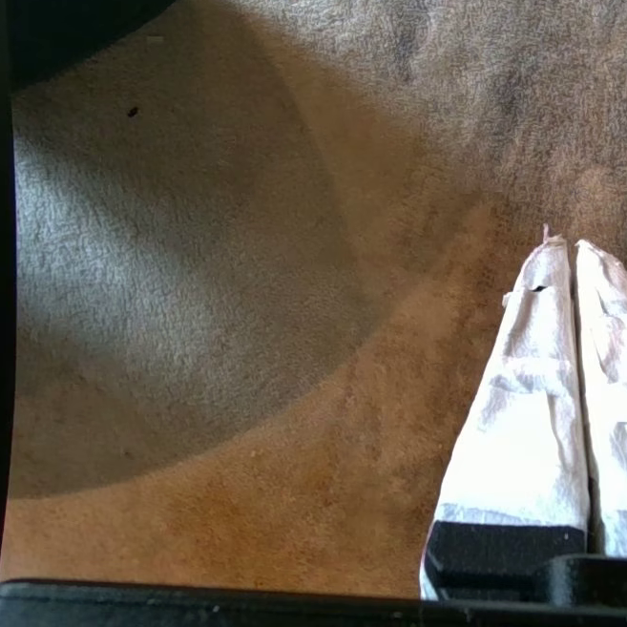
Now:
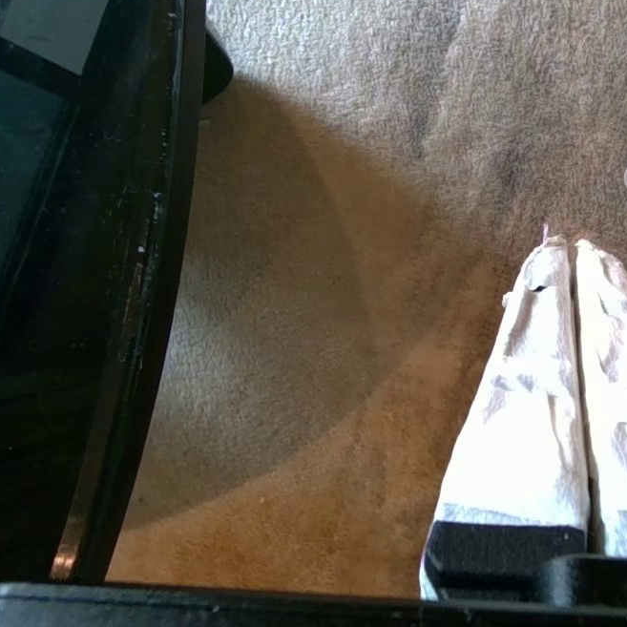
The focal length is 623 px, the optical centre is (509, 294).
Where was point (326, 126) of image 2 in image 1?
[298, 43]
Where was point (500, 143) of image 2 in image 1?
[500, 63]
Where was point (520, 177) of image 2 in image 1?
[523, 105]
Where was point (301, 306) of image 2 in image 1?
[281, 252]
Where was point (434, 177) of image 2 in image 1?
[424, 104]
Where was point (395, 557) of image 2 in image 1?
[394, 510]
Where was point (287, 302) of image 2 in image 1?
[266, 246]
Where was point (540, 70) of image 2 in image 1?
out of view
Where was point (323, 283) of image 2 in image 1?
[305, 226]
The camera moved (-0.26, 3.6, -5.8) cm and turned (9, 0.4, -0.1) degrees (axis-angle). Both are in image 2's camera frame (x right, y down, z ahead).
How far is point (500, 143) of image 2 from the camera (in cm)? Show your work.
In image 1: (500, 63)
Lens distortion: small
Without the rotation = (500, 63) rotated by (-9, -0.4, 0.1) degrees = (496, 169)
Shift in y = 169 - 143 = 26 px
Pixels from centre = 169 - 294 = -125 px
Depth = (focal length * move down - pixels from centre * move ahead) / shift = (623 * 3.6 - (-125) * (-5.8)) / 26 = (2242.8 - 725) / 26 = 1517.8 / 26 = 58.4 cm
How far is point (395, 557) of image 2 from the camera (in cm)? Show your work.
In image 1: (394, 510)
Lens distortion: small
Without the rotation = (394, 510) rotated by (-9, -0.4, 0.1) degrees = (381, 627)
Shift in y = 627 - 557 = 70 px
Pixels from centre = 627 - 294 = 333 px
Depth = (focal length * move down - pixels from centre * move ahead) / shift = (623 * 3.6 - 333 * (-5.8)) / 70 = (2242.8 - (-1931.4)) / 70 = 4174.2 / 70 = 59.6 cm
